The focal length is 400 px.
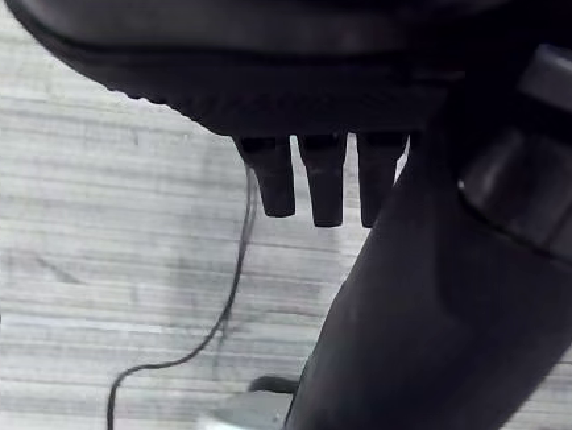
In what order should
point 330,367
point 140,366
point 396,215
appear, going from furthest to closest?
1. point 140,366
2. point 330,367
3. point 396,215

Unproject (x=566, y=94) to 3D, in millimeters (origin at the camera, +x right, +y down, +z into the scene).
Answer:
(32, -14, 42)

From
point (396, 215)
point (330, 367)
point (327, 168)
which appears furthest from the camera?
point (327, 168)

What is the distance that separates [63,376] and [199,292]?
0.215m

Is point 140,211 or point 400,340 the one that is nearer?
point 400,340

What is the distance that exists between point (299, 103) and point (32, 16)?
3.8 centimetres

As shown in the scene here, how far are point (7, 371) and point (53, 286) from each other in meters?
0.130

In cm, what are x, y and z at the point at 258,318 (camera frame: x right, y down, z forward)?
(-3.8, 15.4, 59.7)

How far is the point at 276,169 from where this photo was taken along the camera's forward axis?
0.145 meters

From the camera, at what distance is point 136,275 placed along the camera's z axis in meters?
0.625

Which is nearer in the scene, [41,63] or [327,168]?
[327,168]

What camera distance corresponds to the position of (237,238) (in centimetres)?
62.2

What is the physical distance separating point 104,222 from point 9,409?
28.6 centimetres

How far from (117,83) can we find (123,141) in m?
0.638

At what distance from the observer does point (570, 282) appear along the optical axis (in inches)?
1.74

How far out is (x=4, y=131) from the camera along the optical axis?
2.228 ft

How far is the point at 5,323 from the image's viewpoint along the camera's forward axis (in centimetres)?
63.3

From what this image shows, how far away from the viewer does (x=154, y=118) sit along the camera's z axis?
26.24 inches

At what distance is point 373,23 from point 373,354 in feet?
0.173

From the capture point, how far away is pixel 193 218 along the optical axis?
63.3 centimetres

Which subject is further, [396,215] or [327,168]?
[327,168]

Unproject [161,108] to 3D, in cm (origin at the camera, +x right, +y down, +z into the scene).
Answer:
(-18.7, -16.1, 66.9)

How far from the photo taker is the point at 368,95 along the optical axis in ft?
0.214
